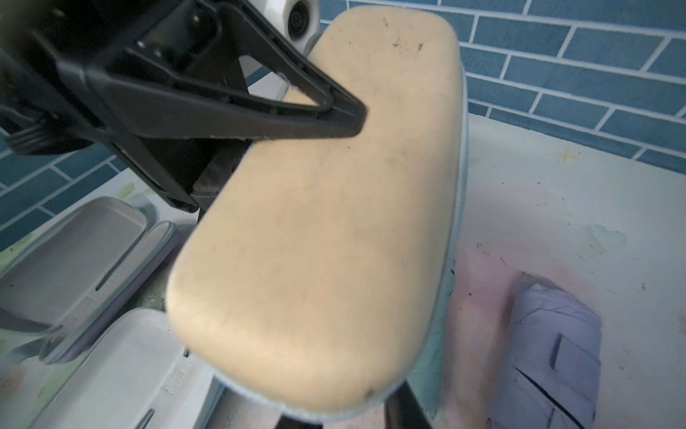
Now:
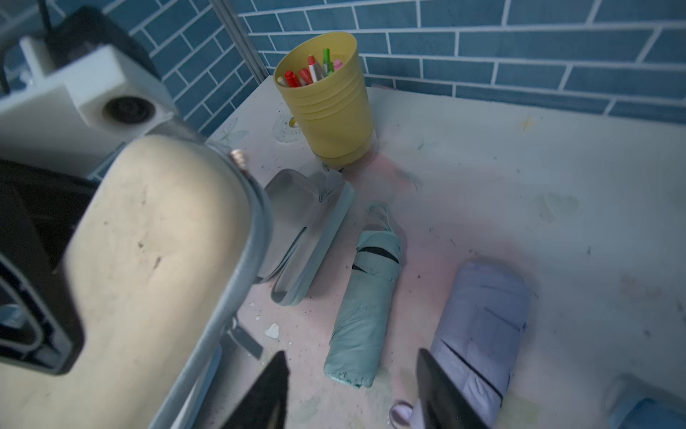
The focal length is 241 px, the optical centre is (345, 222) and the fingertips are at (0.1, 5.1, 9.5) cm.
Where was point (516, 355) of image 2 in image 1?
[598, 391]
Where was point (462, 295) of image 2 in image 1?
[534, 319]
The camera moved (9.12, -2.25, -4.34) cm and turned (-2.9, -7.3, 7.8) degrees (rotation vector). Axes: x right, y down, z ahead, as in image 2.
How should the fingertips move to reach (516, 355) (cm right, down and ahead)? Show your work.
In image 1: (598, 391)
Lens distortion: small
Without the rotation = (598, 391) rotated by (2.9, 7.3, -7.8) degrees = (687, 357)
Shift in x = 687 - 516 = 171 px
Pixels from centre = 687 - 345 = 342 px
Depth = (focal length * move right - pixels from centre * move ahead) / shift = (241 * 9.12 - 342 * (-4.34)) / 171 = (2197.92 - (-1484.28)) / 171 = 3682.2 / 171 = 21.5 cm
Right of the camera ~ 15.2 cm
Down from the camera ~ 11.1 cm
Offset = (right, down, depth) - fingertips = (15.2, 11.1, 21.5) - (0.1, 5.1, 9.5) = (15.1, 6.0, 12.0) cm
Is that point where the fingertips would close? no
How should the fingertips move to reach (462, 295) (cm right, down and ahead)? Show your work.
In image 1: (534, 319)
Lens distortion: small
Without the rotation = (534, 319) rotated by (2.9, 7.3, -7.8) degrees = (598, 285)
Shift in x = 598 - 462 = 136 px
Pixels from centre = 598 - 345 = 253 px
Depth = (focal length * move right - pixels from centre * move ahead) / shift = (241 * 9.12 - 253 * (-4.34)) / 136 = (2197.92 - (-1098.02)) / 136 = 3295.94 / 136 = 24.2 cm
Right of the camera ~ 11.8 cm
Down from the camera ~ 6.8 cm
Offset = (right, down, depth) - fingertips = (11.8, 6.8, 24.2) - (0.1, 5.1, 9.5) = (11.7, 1.7, 14.7) cm
Is that point where the fingertips would close? no
